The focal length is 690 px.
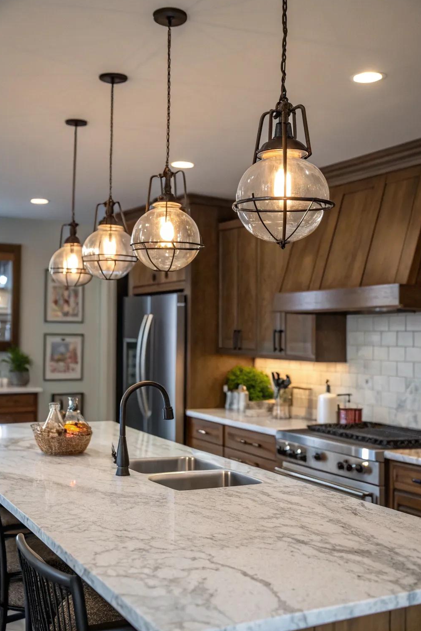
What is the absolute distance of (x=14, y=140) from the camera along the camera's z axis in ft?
13.8

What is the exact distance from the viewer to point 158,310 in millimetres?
5972

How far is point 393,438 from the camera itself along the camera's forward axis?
12.7ft

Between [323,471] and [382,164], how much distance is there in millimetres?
1933

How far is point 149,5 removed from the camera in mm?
2425

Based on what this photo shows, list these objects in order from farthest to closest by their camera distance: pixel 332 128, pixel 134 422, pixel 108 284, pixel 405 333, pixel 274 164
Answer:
pixel 108 284
pixel 134 422
pixel 405 333
pixel 332 128
pixel 274 164

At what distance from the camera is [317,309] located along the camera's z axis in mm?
4469

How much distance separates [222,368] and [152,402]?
674mm

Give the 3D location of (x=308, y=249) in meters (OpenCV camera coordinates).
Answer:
(0.68, -0.46, 4.79)

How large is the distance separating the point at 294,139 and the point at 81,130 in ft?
7.69

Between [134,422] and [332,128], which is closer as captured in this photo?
[332,128]

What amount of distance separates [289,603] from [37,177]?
4.40 metres

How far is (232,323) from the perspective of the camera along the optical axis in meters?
5.72

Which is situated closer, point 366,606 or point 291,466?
point 366,606

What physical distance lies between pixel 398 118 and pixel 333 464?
1.98 meters

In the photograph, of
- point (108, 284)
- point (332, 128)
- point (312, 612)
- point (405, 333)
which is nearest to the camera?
point (312, 612)

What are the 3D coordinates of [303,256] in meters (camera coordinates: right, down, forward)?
(0.66, -0.42, 4.83)

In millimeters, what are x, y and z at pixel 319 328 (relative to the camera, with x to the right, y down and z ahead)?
(765, 90, 4828)

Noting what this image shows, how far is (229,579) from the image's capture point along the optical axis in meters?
1.51

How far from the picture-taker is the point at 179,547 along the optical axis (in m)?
1.76

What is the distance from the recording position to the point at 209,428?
538 cm

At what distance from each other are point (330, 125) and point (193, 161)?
3.80 ft
